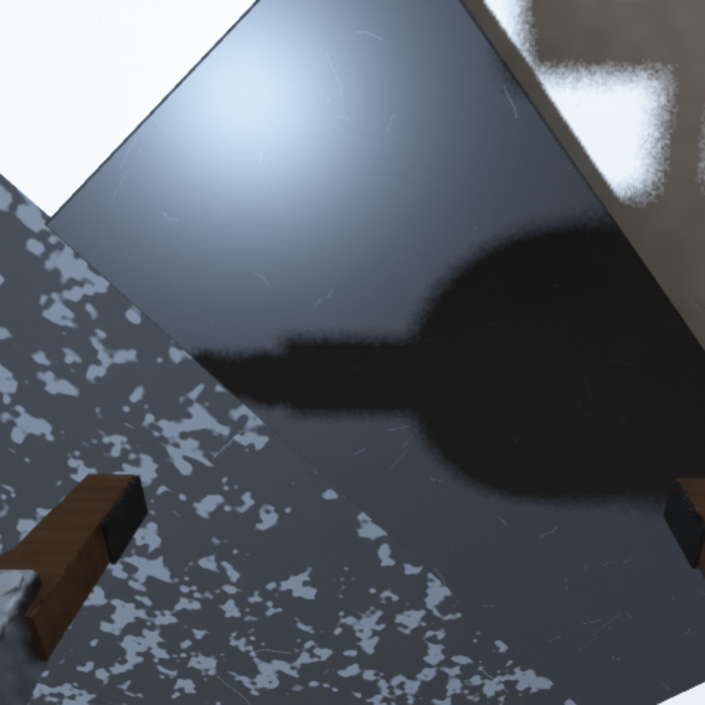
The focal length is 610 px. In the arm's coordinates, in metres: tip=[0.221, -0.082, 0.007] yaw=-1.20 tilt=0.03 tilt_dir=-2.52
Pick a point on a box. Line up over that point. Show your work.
Box: pixel (442, 329)
Going straight down, the gripper lands at: (408, 381)
Error right in the picture ≈ 0.009 m
Error up in the picture ≈ 0.015 m
Picture right, in the arm's axes = (cos(yaw), sin(yaw)) = (cos(-1.20), sin(-1.20)) = (0.362, -0.932)
Picture up, in the arm's axes = (-sin(yaw), cos(yaw)) = (0.932, 0.362)
Move = error right × picture right + error up × picture up = 0.009 × (0.362, -0.932) + 0.015 × (0.932, 0.362) = (0.017, -0.003) m
Target = tip + move = (0.221, -0.082) + (0.017, -0.003) = (0.238, -0.085) m
Length of the move = √(0.017² + (-0.003)²) = 0.017 m
Already lined up (within 0.02 m)? 0.017 < 0.02, so yes
